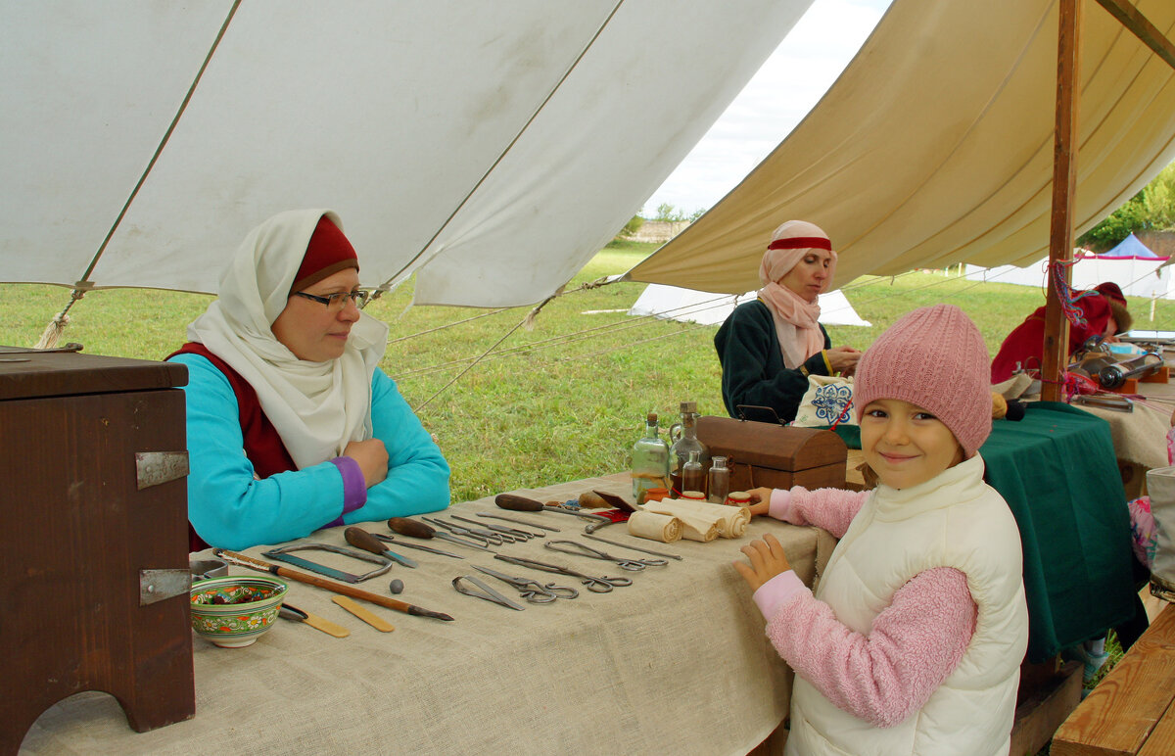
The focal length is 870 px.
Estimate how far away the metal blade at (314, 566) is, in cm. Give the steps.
Opposite edges: (271, 554), (359, 581)
Actual size across the line of sight ≈ 15.5 cm
Apparent size = √((359 − 271)² + (581 − 554)²) = 92 px
Depth = focal length × actual size ÷ apparent size = 870 × 15.5 ÷ 92 = 146.6 cm
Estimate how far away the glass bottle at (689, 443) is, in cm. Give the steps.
Opposite edges: (681, 402), (681, 492)
Actual size across the line of sight ≈ 21.0 cm
Apparent size = 492 − 402 = 90 px
Depth = focal length × actual size ÷ apparent size = 870 × 21.0 ÷ 90 = 203.0 cm
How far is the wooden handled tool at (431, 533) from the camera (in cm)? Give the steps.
Opposite edges: (387, 523), (488, 548)
Actual size across the line of sight ≈ 20.3 cm
Apparent size = √((488 − 387)² + (548 − 523)²) = 104 px
Depth = focal length × actual size ÷ apparent size = 870 × 20.3 ÷ 104 = 169.8 cm
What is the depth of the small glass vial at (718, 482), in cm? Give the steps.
Opposite edges: (719, 455), (718, 503)
Actual size across the line of sight ≈ 10.9 cm
Apparent size = √((719 − 718)² + (503 − 455)²) = 48 px
Depth = focal length × actual size ÷ apparent size = 870 × 10.9 ÷ 48 = 197.6 cm
